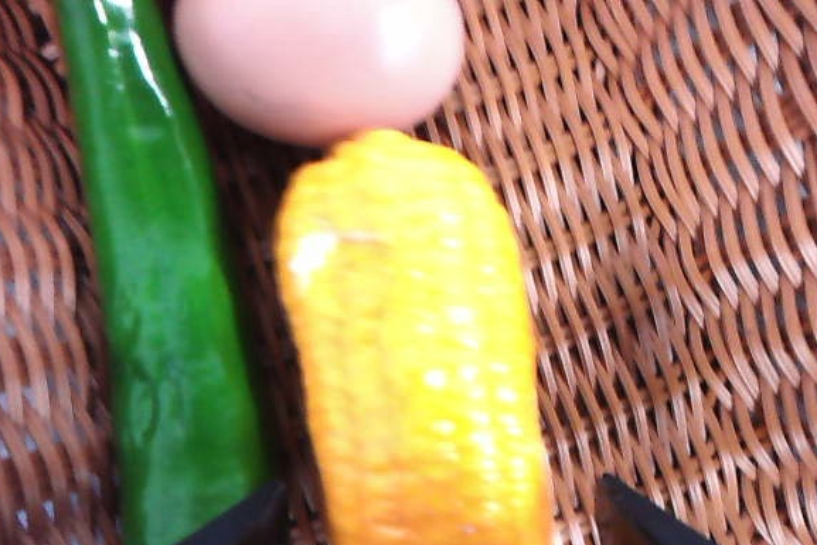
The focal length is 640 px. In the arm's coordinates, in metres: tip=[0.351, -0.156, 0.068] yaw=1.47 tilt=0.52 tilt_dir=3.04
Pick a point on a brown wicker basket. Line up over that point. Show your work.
Brown wicker basket: at (683, 156)
Going straight down, the gripper lands at: (449, 494)
Gap right in the picture ≈ 0.058 m
Gap up in the picture ≈ 0.079 m
Picture right, in the arm's axes = (cos(yaw), sin(yaw)) = (cos(1.47), sin(1.47)) = (0.101, 0.995)
Picture up, in the arm's axes = (-sin(yaw), cos(yaw)) = (-0.995, 0.101)
Move = gap right × picture right + gap up × picture up = 0.058 × (0.101, 0.995) + 0.079 × (-0.995, 0.101) = (-0.073, 0.066) m
New position = tip + move = (0.351, -0.156) + (-0.073, 0.066) = (0.278, -0.090) m
Length of the move = √((-0.073)² + 0.066²) = 0.098 m
Lined up before the move (within 0.02 m)? 0.098 ≥ 0.02, so no
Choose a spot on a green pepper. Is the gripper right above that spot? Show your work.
Green pepper: at (196, 452)
Going straight down, the gripper lands at: (449, 494)
Gap right in the picture ≈ -0.050 m
Gap up in the picture ≈ 0.009 m
Picture right, in the arm's axes = (cos(yaw), sin(yaw)) = (cos(1.47), sin(1.47)) = (0.101, 0.995)
Picture up, in the arm's axes = (-sin(yaw), cos(yaw)) = (-0.995, 0.101)
Move = gap right × picture right + gap up × picture up = -0.050 × (0.101, 0.995) + 0.009 × (-0.995, 0.101) = (-0.014, -0.049) m
New position = tip + move = (0.351, -0.156) + (-0.014, -0.049) = (0.337, -0.205) m
Length of the move = √((-0.014)² + (-0.049)²) = 0.051 m
Lined up (within 0.02 m)? 0.051 ≥ 0.02, so no
